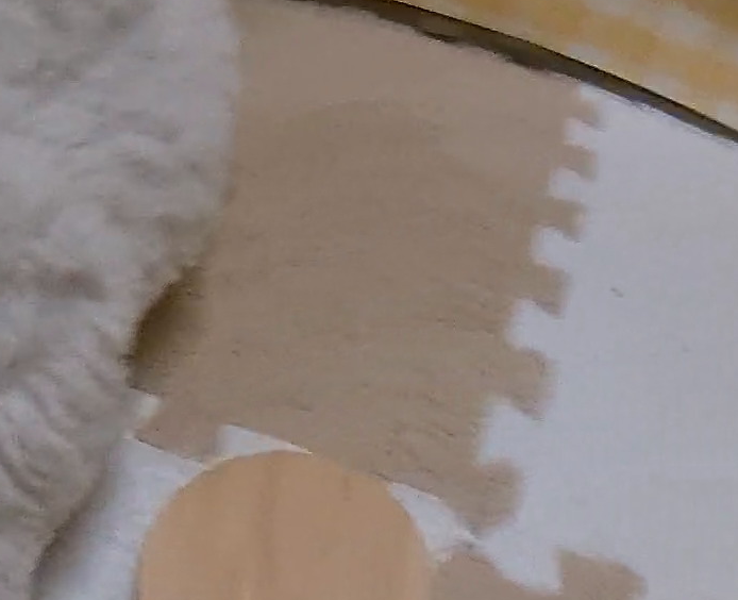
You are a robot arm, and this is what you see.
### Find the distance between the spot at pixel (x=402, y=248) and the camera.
~277 mm

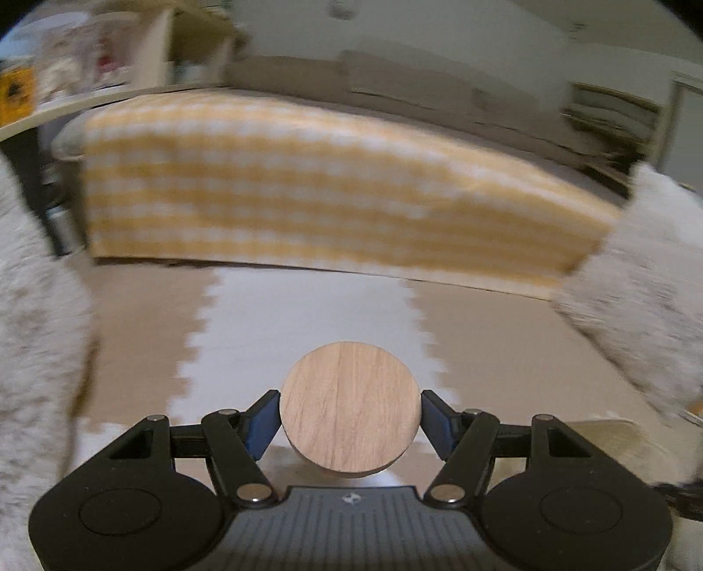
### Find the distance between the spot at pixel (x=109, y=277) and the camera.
~391 mm

